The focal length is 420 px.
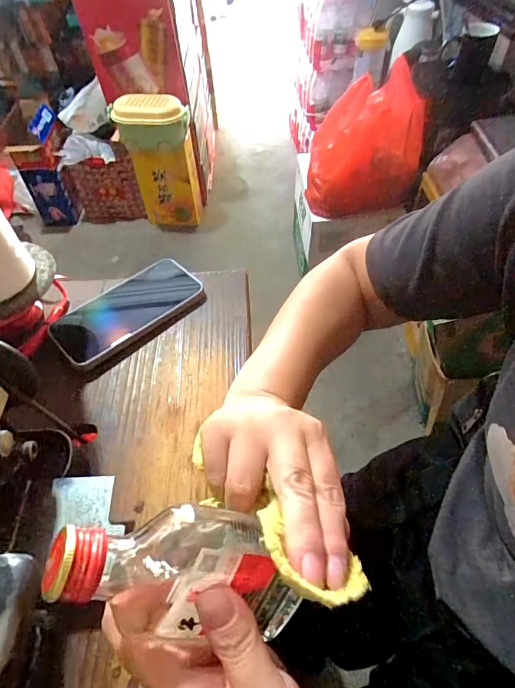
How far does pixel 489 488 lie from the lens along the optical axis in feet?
1.29

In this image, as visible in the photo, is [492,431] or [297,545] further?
[492,431]

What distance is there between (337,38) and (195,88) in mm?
638

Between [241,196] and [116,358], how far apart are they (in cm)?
161.4

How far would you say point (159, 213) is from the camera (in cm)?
170.3

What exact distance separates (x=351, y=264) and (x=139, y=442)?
0.27 m

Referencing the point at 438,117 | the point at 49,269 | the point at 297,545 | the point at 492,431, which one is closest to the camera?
the point at 297,545

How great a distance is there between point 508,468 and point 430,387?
75.4 cm

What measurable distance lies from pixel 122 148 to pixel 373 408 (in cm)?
126.5

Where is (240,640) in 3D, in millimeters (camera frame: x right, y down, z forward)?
(-8, 132, 186)

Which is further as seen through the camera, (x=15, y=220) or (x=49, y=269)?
(x=15, y=220)

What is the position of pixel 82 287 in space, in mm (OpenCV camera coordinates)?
(-195, -64, 466)

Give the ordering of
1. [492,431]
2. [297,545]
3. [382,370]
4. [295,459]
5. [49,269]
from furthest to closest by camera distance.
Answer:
[382,370] → [49,269] → [492,431] → [295,459] → [297,545]

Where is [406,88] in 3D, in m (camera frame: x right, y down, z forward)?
(0.369, -0.631, 1.029)

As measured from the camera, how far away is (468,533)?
1.274 ft

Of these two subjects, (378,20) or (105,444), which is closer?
(105,444)

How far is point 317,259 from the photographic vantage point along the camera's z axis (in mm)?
1244

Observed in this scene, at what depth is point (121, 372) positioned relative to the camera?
1.300ft

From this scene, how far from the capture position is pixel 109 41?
1232 millimetres

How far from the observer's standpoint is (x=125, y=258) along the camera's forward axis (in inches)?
63.11

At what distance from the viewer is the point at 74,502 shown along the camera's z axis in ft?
0.95

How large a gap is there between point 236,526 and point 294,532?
1.15 inches

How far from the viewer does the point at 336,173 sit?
1.09 metres
